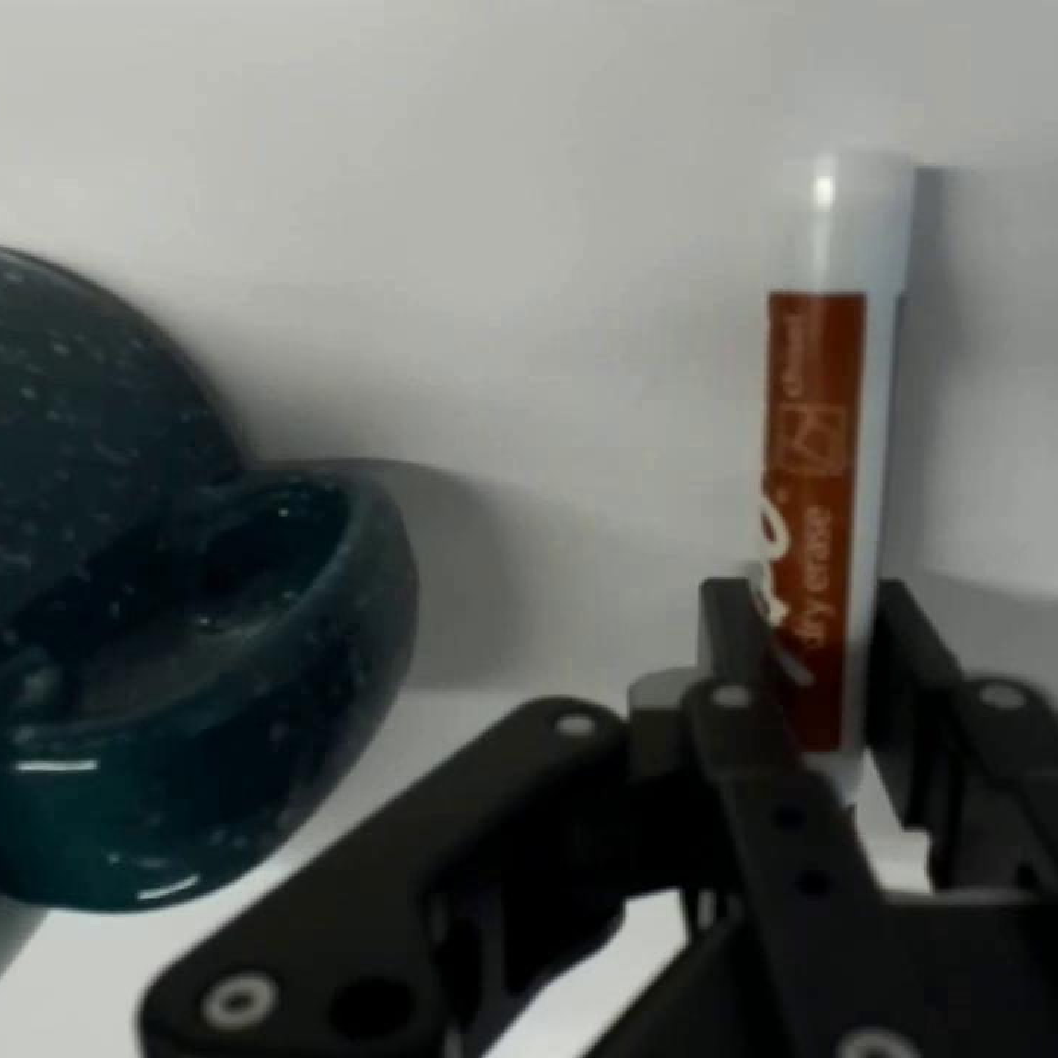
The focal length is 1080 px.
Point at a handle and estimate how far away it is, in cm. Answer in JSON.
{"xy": [303, 756], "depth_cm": 13.2}
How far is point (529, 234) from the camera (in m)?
0.161
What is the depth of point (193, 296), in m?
0.173
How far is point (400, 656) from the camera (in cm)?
15.5
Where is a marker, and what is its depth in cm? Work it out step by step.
Pixel: (822, 440)
Opposite edges: (762, 467), (885, 479)
Size in pixels = sqrt((885 - 762)**2 + (479 - 467)**2) = 124 px
Actual size ~ 1.7 cm
Distance = focal length * actual size / size in pixels = 1080 * 1.7 / 124 = 14.8 cm
